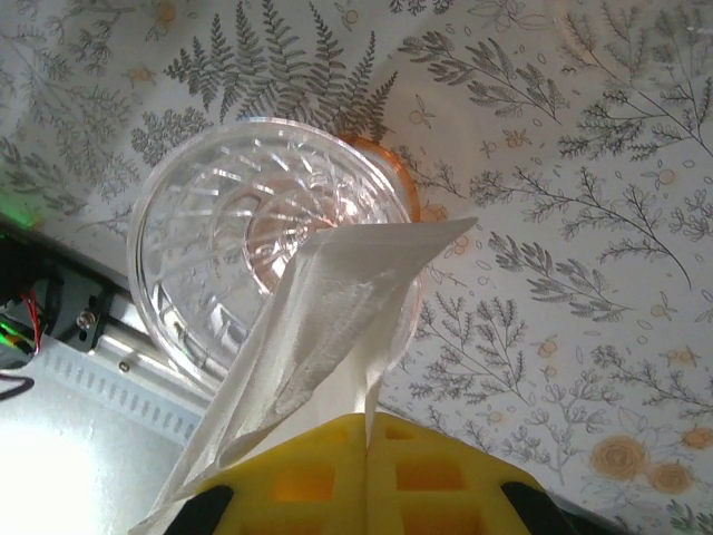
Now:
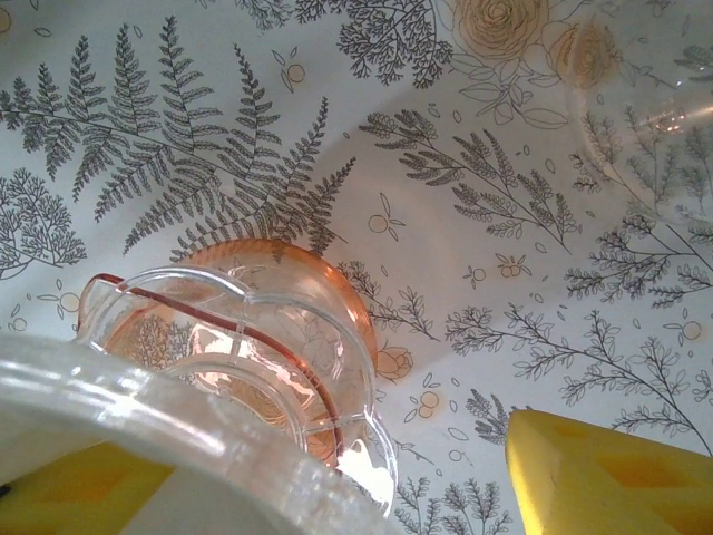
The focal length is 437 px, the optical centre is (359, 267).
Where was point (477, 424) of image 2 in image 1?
[497, 257]
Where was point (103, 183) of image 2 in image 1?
[236, 110]
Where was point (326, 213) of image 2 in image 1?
[380, 113]
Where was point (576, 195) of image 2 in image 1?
[563, 79]
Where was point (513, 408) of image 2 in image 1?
[523, 244]
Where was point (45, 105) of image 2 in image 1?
[198, 64]
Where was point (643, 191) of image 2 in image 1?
[619, 69]
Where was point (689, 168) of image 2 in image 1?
[659, 46]
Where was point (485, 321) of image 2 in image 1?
[498, 181]
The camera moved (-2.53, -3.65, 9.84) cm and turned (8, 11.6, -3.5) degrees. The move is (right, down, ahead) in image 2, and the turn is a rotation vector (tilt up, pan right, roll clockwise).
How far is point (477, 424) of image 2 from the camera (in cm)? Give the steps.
In image 1: (497, 257)
Lens distortion: small
Corrected for the turn = (497, 257) rotated by (-8, -11.6, 3.5) degrees = (403, 323)
Shift in y = 323 − 424 = -101 px
Pixels from centre = 323 − 267 = 56 px
Depth = (focal length × move down − pixels from centre × move ahead) / shift = (437 × (-3.65) − 56 × 9.84) / (-101) = (-1595.05 − 551.04) / (-101) = -2146.09 / (-101) = 21.2 cm
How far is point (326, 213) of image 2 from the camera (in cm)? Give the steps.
In image 1: (380, 113)
Lens distortion: small
Corrected for the turn = (380, 113) rotated by (-8, -11.6, 3.5) degrees = (299, 177)
Shift in y = 177 − 213 = -36 px
Pixels from centre = 177 − 267 = -90 px
Depth = (focal length × move down − pixels from centre × move ahead) / shift = (437 × (-3.65) − (-90) × 9.84) / (-36) = (-1595.05 − (-885.6)) / (-36) = -709.45 / (-36) = 19.7 cm
